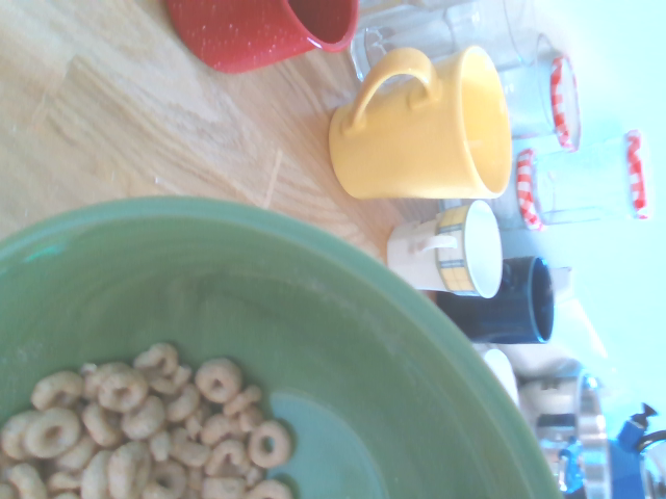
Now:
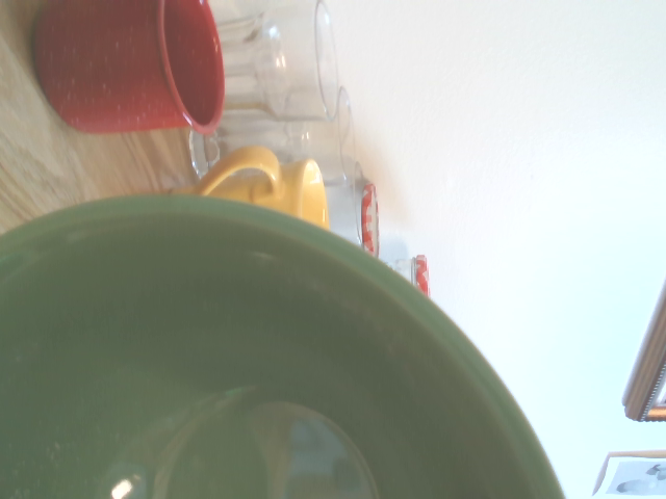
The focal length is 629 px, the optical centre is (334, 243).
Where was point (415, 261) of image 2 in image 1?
[627, 138]
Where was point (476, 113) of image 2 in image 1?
out of view
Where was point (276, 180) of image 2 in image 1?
[429, 82]
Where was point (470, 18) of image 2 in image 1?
out of view
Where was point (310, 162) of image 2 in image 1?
[471, 51]
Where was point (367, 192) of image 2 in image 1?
[556, 67]
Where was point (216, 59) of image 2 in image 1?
out of view
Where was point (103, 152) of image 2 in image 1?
[256, 87]
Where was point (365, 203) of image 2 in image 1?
[554, 80]
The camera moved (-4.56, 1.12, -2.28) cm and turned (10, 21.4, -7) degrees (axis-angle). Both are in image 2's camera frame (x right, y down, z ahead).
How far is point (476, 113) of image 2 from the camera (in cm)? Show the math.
In image 1: out of view, so can't triangulate
Depth by eye: about 60.6 cm
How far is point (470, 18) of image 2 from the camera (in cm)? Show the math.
In image 1: out of view, so can't triangulate
Depth by eye: about 56.0 cm
